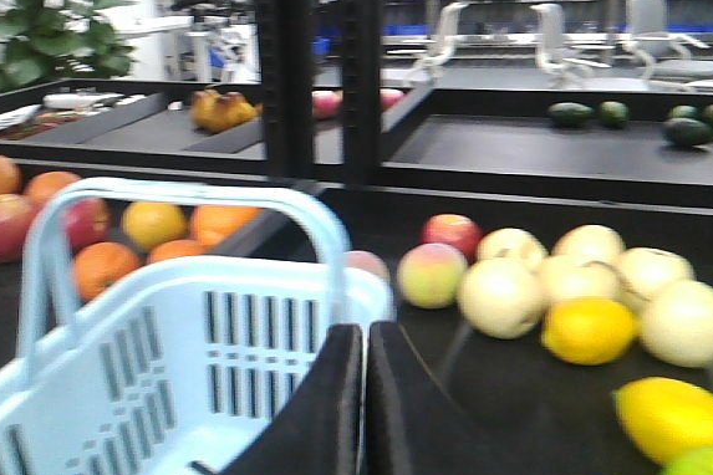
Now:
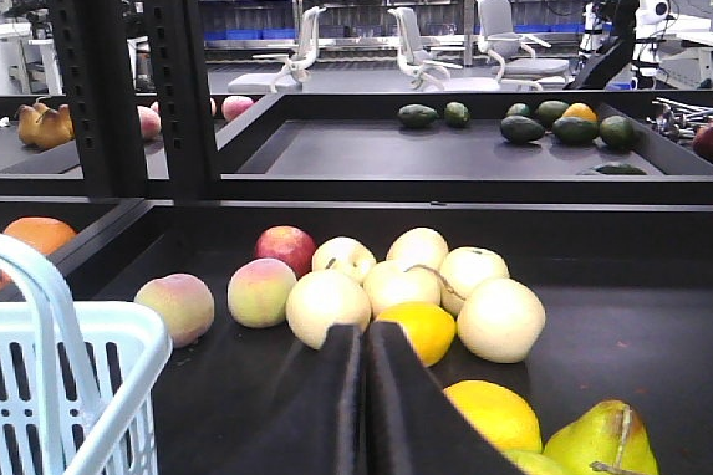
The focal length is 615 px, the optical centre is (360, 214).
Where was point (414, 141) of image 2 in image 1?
[568, 139]
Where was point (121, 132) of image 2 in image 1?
[299, 118]
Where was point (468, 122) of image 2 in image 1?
[626, 123]
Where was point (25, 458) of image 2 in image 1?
[246, 398]
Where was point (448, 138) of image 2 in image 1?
[604, 138]
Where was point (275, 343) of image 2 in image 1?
[443, 324]
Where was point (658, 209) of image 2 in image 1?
out of view
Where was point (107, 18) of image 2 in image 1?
[303, 10]
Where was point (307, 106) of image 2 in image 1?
[456, 100]
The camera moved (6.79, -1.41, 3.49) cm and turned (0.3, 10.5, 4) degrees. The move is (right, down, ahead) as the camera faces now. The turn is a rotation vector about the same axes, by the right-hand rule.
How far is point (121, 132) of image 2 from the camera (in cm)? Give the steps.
Same point in image 1: (299, 118)
Lens distortion: small
Corrected for the turn = (299, 118) rotated by (-0.3, -10.5, -4) degrees = (175, 126)
Parallax in x = 175 - 121 = 54 px
Pixels from centre = 175 - 360 = -185 px
Depth = (focal length × move right - pixels from centre × move ahead) / parallax = (615 × 6.79 - (-185) × 3.49) / 54 = (4175.85 - (-645.65)) / 54 = 4821.5 / 54 = 89.3 cm
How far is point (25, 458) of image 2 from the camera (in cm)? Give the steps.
Same point in image 1: (246, 398)
Lens distortion: small
Corrected for the turn = (246, 398) rotated by (-0.3, -10.5, -4) degrees = (138, 423)
Parallax in x = 138 - 25 = 113 px
Pixels from centre = 138 - 360 = -222 px
Depth = (focal length × move right - pixels from centre × move ahead) / parallax = (615 × 6.79 - (-222) × 3.49) / 113 = (4175.85 - (-774.78)) / 113 = 4950.63 / 113 = 43.8 cm
